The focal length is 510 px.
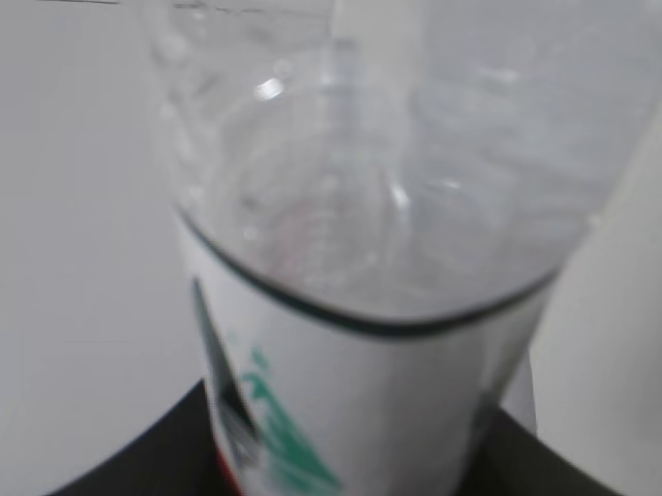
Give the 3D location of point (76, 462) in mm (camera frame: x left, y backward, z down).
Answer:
(153, -309, 140)

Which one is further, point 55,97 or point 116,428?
point 55,97

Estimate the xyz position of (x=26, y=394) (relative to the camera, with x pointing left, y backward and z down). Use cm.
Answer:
(18.7, -31.5, 10.1)

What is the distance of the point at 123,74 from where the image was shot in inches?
14.96

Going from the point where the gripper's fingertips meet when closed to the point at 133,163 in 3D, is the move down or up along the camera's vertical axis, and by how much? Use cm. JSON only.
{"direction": "up", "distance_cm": 7.9}

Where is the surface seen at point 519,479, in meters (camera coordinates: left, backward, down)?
(-0.025, -0.069, 0.034)

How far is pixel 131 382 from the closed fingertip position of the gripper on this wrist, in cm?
25.0

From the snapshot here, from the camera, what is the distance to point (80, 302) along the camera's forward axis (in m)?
0.33

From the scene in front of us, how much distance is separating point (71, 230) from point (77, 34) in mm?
152

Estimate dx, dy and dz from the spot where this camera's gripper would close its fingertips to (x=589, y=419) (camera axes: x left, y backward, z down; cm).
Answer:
(-13.6, -15.5, 7.0)

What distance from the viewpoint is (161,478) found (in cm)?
6.8

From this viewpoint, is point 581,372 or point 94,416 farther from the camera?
point 94,416

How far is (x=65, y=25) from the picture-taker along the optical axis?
38.2cm

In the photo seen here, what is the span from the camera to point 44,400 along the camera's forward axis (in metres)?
0.32

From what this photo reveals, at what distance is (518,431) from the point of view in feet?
0.27

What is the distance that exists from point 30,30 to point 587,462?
462mm

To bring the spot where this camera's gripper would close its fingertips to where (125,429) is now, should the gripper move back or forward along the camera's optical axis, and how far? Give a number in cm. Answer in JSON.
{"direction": "forward", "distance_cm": 19.6}

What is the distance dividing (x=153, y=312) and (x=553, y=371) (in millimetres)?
255

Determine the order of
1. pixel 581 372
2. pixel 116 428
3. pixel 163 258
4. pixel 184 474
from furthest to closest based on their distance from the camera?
pixel 163 258
pixel 116 428
pixel 581 372
pixel 184 474

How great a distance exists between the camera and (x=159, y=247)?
1.149 ft

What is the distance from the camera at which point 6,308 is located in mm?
327

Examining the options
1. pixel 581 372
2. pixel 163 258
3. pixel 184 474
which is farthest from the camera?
pixel 163 258

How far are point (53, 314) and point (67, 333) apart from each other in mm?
16

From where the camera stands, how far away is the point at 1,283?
13.03 inches

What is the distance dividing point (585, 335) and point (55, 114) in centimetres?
37.4

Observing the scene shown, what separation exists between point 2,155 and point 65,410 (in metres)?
0.18

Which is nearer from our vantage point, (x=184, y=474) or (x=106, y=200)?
(x=184, y=474)
